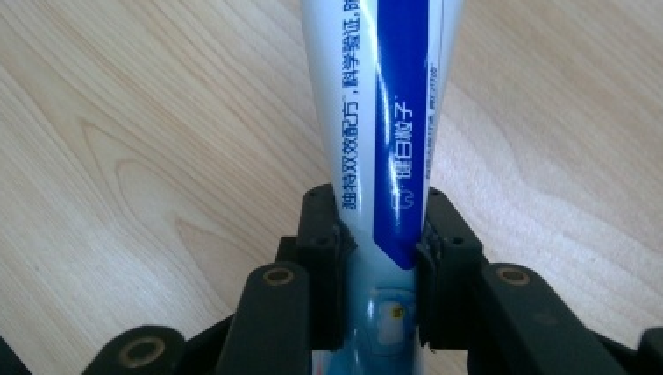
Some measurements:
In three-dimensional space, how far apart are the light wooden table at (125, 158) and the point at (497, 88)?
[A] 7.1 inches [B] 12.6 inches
[A] 7.1 inches
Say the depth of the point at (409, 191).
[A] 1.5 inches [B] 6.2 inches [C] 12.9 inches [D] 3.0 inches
[D] 3.0 inches
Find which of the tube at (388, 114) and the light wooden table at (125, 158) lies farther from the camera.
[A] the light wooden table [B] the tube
[A] the light wooden table
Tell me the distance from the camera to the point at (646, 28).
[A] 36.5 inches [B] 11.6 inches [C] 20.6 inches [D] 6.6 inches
[D] 6.6 inches
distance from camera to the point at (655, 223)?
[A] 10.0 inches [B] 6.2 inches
[B] 6.2 inches
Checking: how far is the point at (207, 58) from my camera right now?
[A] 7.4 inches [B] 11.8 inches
[A] 7.4 inches
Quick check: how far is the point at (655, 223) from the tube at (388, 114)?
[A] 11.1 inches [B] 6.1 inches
[B] 6.1 inches
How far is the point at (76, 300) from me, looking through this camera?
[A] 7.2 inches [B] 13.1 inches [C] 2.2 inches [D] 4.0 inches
[A] 7.2 inches
